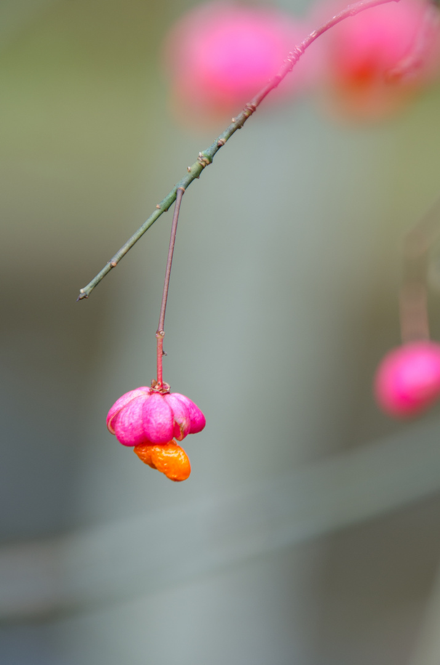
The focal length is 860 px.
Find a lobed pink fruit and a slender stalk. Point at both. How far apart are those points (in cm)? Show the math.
Lobed pink fruit: at (154, 417), depth ≈ 12.0 cm
Slender stalk: at (165, 287), depth ≈ 11.1 cm
Offset in the image plane ≈ 1.8 cm
Depth offset = 12.0 - 11.1 = 0.9 cm
Total distance = sqrt(offset in the image plane^2 + depth offset^2) = sqrt(1.8^2 + 0.9^2) = 2.0 cm
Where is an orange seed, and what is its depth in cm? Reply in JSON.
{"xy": [165, 459], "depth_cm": 12.0}
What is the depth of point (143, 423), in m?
0.121
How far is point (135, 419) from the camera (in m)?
0.121
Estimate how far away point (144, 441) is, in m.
0.122
